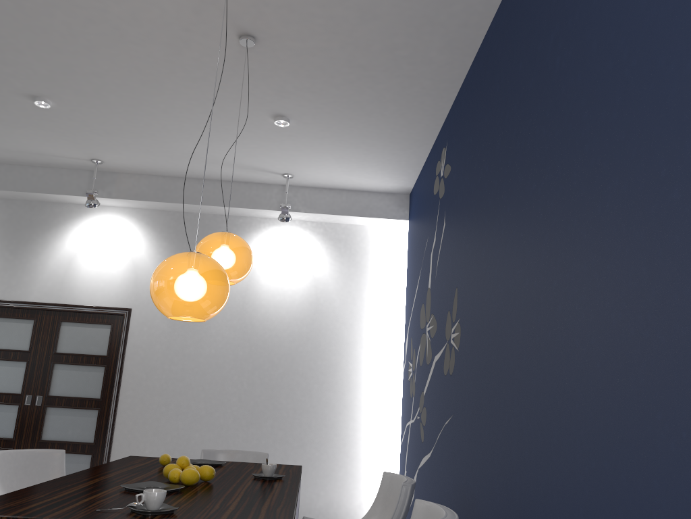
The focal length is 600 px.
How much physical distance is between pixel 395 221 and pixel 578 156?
176 inches

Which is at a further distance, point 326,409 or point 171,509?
point 326,409

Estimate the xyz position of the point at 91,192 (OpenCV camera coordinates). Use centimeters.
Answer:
(-260, -68, 612)

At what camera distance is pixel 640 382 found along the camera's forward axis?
170 cm

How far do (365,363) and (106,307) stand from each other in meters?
2.89

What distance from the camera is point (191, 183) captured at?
6.59m

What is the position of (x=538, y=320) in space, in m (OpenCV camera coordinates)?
(0.81, 0.26, 2.52)

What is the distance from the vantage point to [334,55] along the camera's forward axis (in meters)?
4.09

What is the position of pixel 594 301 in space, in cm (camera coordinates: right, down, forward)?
(84, 14, 202)

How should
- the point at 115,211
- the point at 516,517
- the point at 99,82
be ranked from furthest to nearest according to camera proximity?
the point at 115,211 > the point at 99,82 > the point at 516,517

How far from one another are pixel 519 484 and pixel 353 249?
4420mm

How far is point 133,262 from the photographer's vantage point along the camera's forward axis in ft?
21.8

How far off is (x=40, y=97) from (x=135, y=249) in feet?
7.02

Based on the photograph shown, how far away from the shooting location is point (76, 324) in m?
6.51

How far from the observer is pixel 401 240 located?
22.6 feet

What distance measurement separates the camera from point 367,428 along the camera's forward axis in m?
6.38

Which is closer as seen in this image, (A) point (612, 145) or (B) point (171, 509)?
(A) point (612, 145)

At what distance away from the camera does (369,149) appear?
5.56 meters

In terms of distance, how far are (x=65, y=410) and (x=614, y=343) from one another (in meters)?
5.98

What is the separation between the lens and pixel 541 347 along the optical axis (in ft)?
8.07

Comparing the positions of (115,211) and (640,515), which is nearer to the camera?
(640,515)

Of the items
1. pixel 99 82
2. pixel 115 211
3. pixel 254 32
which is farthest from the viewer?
pixel 115 211

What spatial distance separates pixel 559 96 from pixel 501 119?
84 cm
